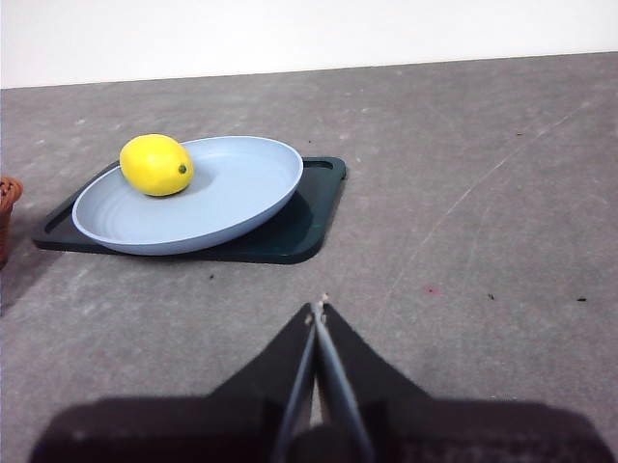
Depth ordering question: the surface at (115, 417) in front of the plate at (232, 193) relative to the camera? Yes
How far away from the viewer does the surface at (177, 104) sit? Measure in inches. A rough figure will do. 26 inches
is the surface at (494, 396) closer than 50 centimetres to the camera Yes
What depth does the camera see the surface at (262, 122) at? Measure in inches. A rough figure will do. 22 inches
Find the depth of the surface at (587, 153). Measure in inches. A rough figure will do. 16 inches
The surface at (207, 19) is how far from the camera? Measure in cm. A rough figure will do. 72 centimetres
